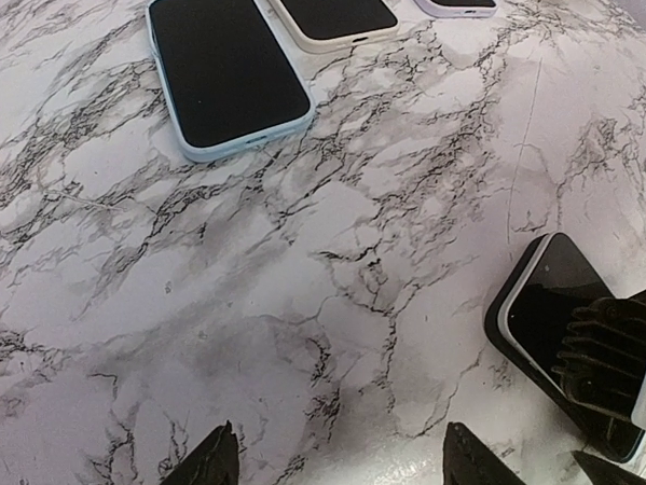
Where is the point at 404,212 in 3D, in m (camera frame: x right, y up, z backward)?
(0.042, 0.015, -0.184)

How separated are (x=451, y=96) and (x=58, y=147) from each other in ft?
0.817

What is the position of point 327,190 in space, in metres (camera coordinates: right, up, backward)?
(0.002, 0.027, -0.184)

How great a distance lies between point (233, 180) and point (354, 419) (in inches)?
5.12

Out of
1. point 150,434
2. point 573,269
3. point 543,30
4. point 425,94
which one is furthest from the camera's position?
point 543,30

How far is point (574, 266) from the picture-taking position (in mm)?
165

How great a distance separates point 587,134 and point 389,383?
0.783 ft

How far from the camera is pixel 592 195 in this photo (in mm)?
204

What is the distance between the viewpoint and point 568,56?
0.252 metres

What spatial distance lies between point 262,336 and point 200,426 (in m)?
0.051

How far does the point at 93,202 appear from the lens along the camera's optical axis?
17.0 centimetres

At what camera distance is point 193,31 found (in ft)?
0.646

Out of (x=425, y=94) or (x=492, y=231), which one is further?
(x=425, y=94)

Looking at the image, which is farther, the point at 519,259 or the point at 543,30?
the point at 543,30

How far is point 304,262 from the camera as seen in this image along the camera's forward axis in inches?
6.75

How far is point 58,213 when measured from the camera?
0.545ft

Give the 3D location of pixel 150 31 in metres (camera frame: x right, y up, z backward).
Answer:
(-0.115, 0.140, -0.196)

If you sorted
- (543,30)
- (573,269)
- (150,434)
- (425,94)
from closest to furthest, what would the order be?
(150,434) → (573,269) → (425,94) → (543,30)

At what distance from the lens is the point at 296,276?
0.169m

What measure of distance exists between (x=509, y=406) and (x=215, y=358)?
14.9 cm

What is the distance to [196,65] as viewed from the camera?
0.188 meters

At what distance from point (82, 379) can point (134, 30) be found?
0.231 meters

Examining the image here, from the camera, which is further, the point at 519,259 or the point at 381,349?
the point at 519,259
